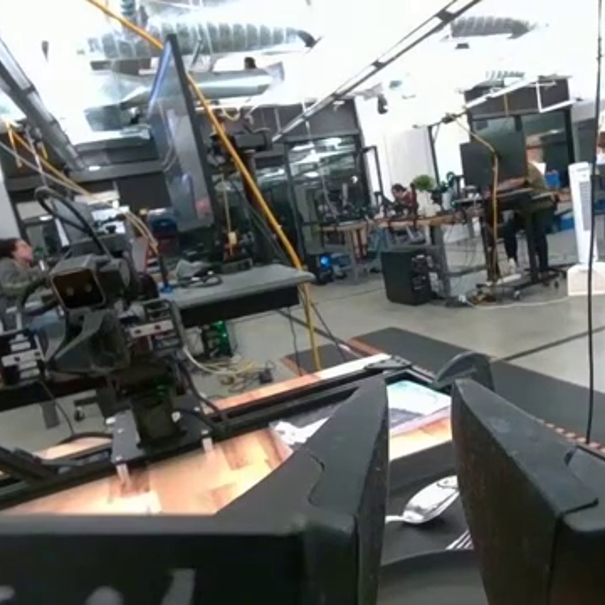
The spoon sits 435 millimeters from the gripper's fingertips.
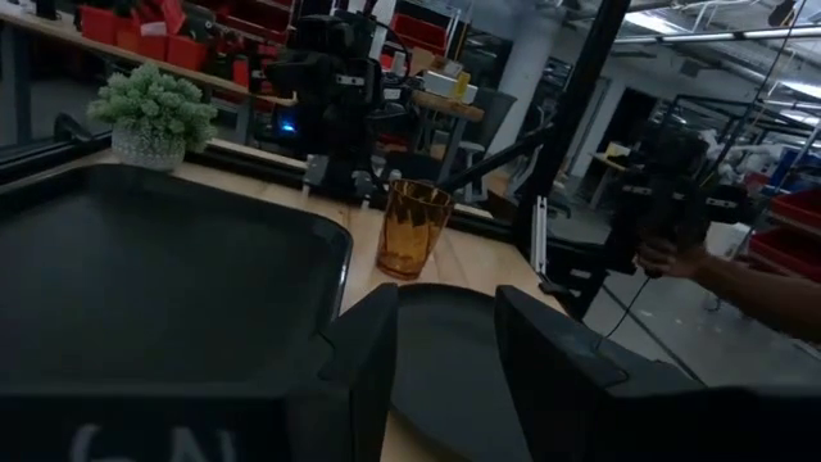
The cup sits 392 millimeters from the gripper's fingertips.
